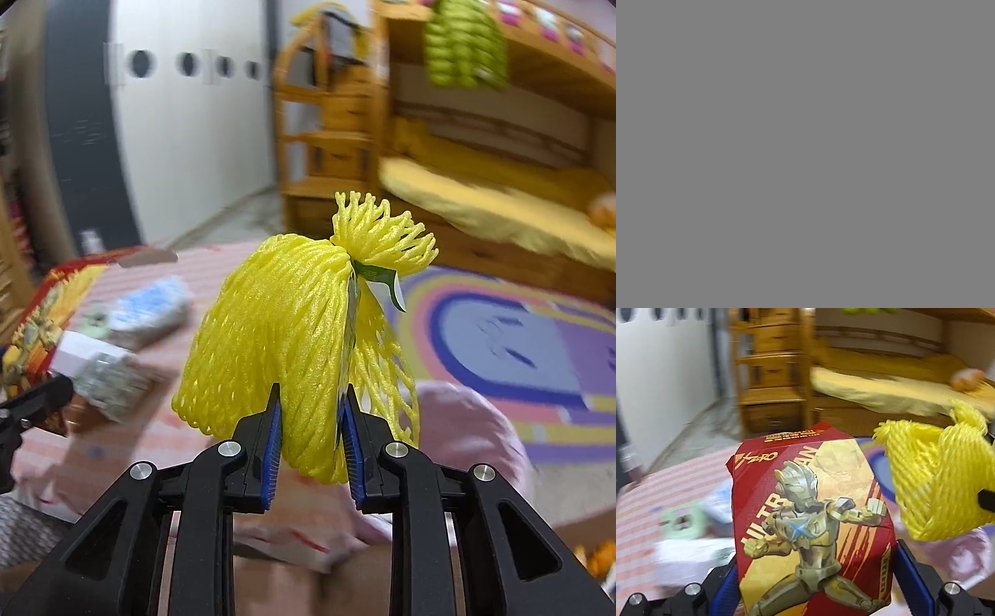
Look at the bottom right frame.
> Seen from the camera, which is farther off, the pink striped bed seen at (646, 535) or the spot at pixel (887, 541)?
pink striped bed seen at (646, 535)
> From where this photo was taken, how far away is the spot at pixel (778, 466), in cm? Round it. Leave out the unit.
12
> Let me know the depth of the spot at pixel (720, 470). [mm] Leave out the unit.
396
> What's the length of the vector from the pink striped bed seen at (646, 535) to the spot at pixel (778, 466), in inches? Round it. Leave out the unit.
11
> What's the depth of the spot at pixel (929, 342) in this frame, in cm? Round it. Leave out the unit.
226
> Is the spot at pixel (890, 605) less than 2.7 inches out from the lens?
nope
